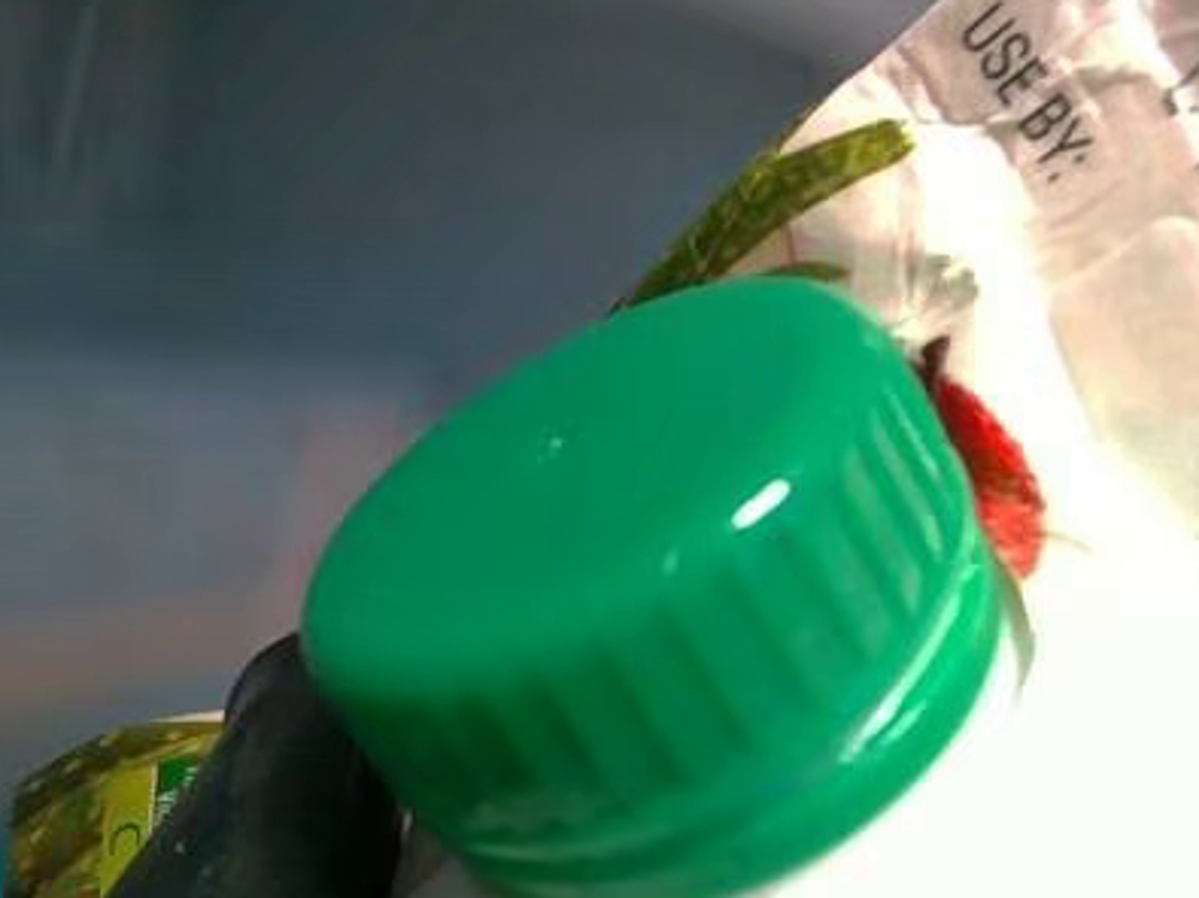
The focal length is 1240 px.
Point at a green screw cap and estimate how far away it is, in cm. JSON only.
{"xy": [654, 623], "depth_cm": 5.5}
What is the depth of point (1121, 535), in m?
0.061
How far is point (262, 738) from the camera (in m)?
0.071
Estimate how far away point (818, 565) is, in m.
0.054
